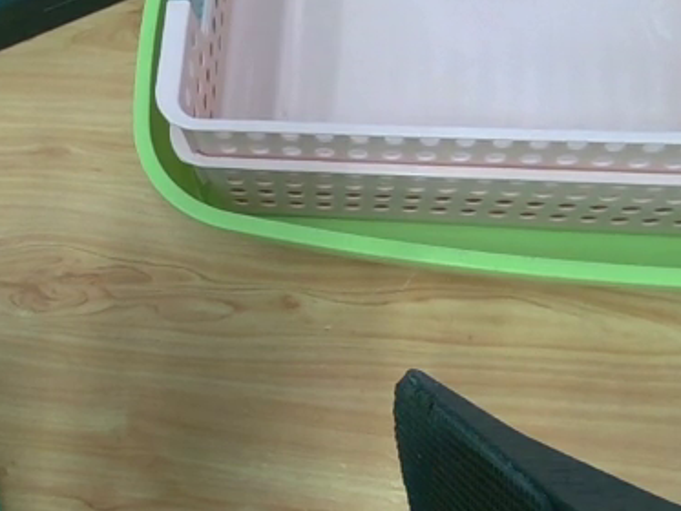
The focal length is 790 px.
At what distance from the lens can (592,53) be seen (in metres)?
0.45

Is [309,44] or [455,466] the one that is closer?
[455,466]

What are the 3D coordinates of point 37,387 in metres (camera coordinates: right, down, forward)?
(-0.168, 0.073, 0.413)

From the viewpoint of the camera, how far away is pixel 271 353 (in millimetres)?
424

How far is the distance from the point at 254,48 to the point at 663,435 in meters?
0.29

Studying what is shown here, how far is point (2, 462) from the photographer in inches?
15.70

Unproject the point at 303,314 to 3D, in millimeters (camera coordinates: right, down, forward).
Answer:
(-21, 32, 432)

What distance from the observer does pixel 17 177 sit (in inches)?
17.92

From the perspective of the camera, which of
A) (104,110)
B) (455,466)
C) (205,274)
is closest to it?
(455,466)

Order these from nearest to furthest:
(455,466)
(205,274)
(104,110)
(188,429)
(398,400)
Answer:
(455,466), (398,400), (188,429), (205,274), (104,110)

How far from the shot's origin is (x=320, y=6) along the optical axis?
0.45m

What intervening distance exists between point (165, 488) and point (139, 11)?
29.7 cm

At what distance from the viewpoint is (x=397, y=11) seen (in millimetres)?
451

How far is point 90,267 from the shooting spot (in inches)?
17.22

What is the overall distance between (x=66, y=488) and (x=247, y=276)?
0.15 m

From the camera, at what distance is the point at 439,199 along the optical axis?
0.40m

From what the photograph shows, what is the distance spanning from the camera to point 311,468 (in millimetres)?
404

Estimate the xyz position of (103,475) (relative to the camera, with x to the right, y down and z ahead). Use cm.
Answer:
(-12.5, 11.7, 39.9)

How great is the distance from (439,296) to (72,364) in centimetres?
20.4

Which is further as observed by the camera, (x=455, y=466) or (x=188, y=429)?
(x=188, y=429)

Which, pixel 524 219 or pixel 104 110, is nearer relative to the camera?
pixel 524 219

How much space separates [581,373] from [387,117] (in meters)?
0.17

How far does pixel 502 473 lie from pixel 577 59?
0.38 metres
